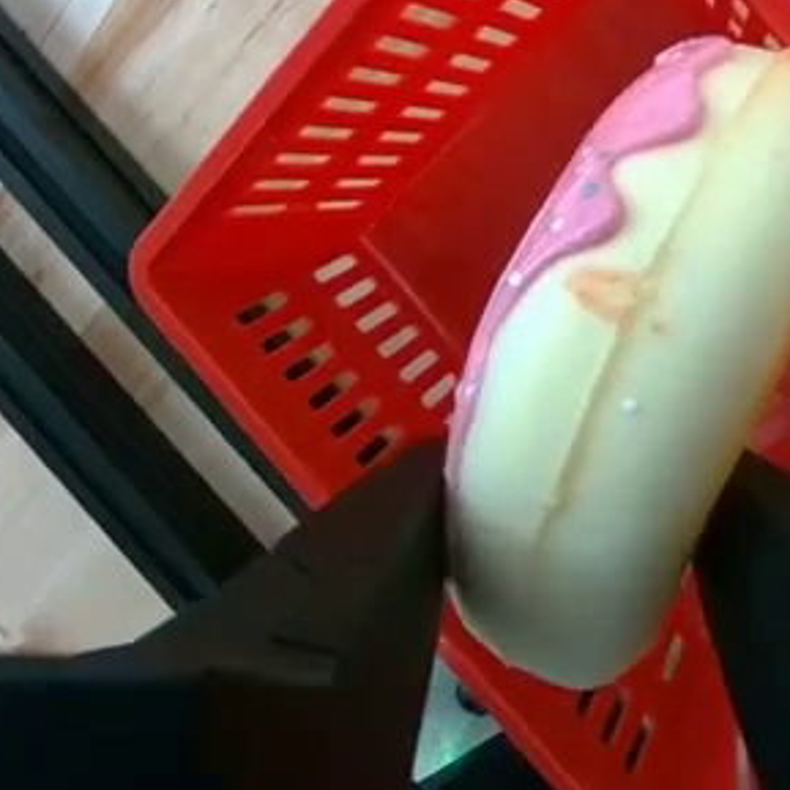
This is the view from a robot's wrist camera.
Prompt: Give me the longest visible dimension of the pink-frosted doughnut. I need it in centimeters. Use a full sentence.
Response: Tip to tip, the pink-frosted doughnut measures about 6.5 centimetres.

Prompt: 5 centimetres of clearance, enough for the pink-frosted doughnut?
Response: yes

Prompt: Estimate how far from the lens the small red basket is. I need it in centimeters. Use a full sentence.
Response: The distance from the camera to the small red basket is 19.2 centimetres.

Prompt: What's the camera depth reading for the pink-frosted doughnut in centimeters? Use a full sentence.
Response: The depth of the pink-frosted doughnut is 7.8 centimetres.

